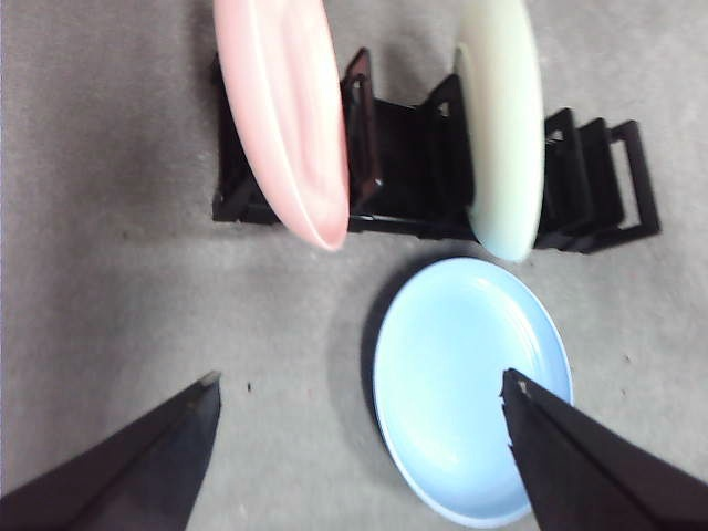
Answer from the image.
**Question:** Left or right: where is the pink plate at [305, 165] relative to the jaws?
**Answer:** Left

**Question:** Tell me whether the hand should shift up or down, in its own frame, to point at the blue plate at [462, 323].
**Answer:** Down

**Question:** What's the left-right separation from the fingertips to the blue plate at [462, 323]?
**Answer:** Right 8.4 cm

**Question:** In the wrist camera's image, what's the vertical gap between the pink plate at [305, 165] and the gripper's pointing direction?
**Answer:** Up 1.9 cm

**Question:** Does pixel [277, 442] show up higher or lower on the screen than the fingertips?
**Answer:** Lower

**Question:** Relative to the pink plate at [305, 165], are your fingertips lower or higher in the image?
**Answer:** Lower

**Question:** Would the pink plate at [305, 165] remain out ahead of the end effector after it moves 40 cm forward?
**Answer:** No

